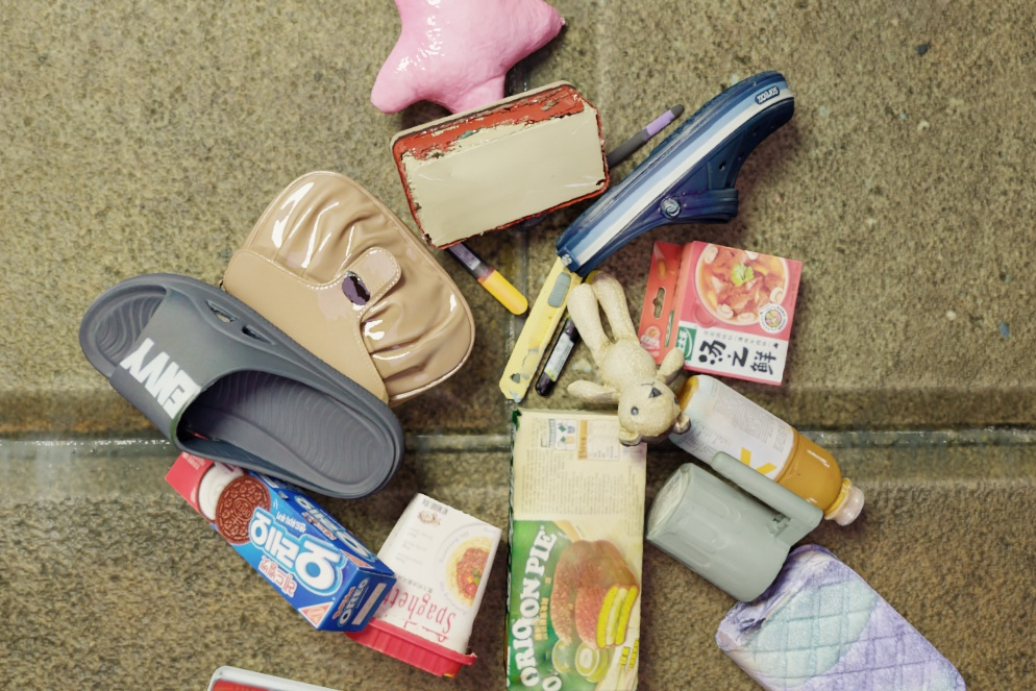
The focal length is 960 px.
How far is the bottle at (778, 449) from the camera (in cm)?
84.8
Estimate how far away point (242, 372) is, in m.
0.678
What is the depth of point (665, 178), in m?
0.769
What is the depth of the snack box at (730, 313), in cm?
85.3
